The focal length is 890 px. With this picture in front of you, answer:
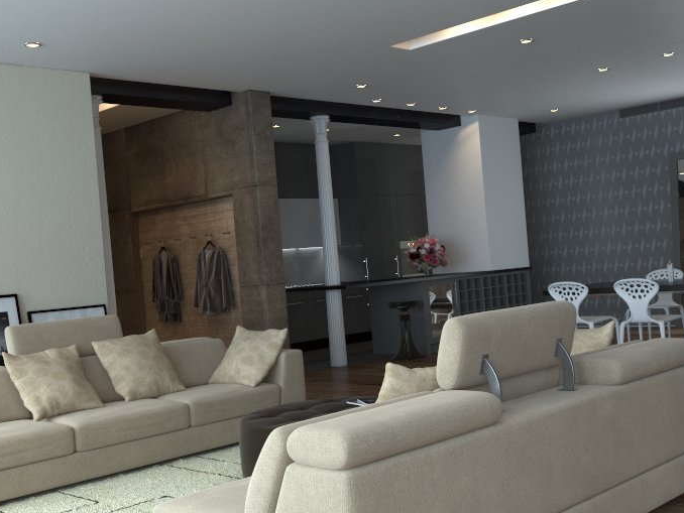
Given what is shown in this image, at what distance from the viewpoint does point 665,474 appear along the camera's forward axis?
3761 mm

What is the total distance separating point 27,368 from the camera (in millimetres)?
5408

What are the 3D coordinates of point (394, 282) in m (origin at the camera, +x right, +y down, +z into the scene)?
(0.62, 0.31, 10.40)

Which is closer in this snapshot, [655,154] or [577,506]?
[577,506]

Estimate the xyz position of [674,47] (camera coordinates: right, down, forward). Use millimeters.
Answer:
(3199, -2009, 8649)

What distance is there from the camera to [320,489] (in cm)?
252

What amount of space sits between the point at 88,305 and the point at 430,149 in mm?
6143

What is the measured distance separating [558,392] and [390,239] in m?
10.3

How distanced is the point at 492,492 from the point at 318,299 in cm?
975

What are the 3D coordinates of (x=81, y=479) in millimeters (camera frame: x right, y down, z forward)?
(-1486, 1270, 5075)

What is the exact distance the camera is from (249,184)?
9095mm

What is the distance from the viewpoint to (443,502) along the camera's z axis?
2.72 m

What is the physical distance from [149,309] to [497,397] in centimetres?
820

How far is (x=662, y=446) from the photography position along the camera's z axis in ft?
12.3

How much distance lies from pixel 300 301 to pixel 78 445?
7.38 metres

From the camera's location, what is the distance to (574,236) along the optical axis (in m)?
12.9

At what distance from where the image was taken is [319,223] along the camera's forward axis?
43.7 ft

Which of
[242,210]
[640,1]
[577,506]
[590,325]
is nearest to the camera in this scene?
[577,506]

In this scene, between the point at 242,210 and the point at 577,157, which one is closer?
the point at 242,210

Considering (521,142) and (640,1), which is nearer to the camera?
(640,1)

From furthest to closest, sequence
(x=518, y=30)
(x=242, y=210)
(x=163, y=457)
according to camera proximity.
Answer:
(x=242, y=210) > (x=518, y=30) > (x=163, y=457)

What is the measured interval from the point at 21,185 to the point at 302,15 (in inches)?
106

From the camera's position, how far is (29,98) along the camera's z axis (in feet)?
24.1
